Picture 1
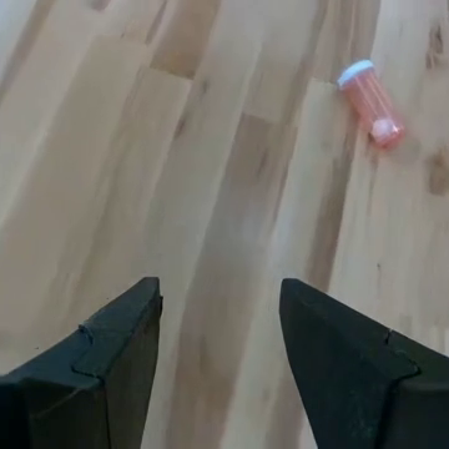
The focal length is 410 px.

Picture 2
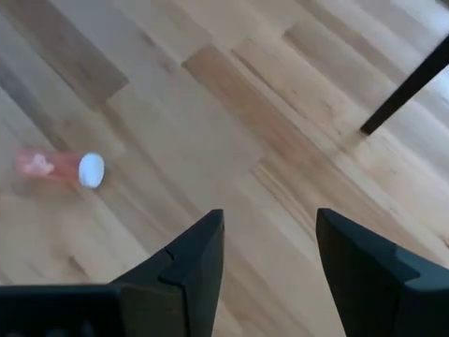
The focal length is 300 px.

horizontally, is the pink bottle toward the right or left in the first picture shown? right
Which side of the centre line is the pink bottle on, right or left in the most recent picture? left
